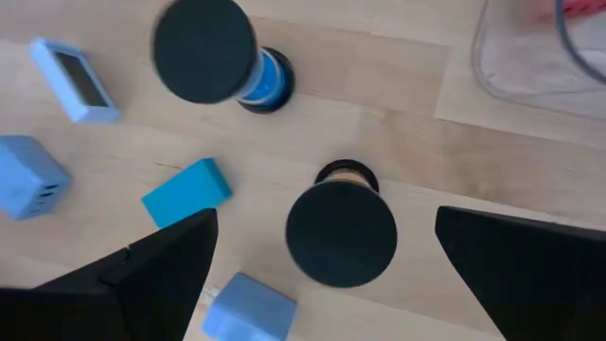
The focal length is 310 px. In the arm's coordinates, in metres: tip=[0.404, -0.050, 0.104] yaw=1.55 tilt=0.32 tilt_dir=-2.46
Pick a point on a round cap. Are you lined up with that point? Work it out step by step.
Round cap: pixel (204, 44)
Going straight down, the gripper lands at: (336, 209)
Gap right in the picture: about -0.054 m
Gap up in the picture: about 0.068 m
Picture right, in the arm's axes = (cos(yaw), sin(yaw)) = (cos(1.55), sin(1.55)) = (0.021, 1.000)
Picture up, in the arm's axes = (-sin(yaw), cos(yaw)) = (-1.000, 0.021)
Move = gap right * picture right + gap up * picture up = -0.054 * (0.021, 1.000) + 0.068 * (-1.000, 0.021) = (-0.069, -0.053) m
Goal = tip + move = (0.404, -0.050) + (-0.069, -0.053) = (0.335, -0.103) m
Distance to move = sqrt((-0.069)^2 + (-0.053)^2) = 0.087 m
Lined up (within 0.02 m)? 0.087 >= 0.02, so no
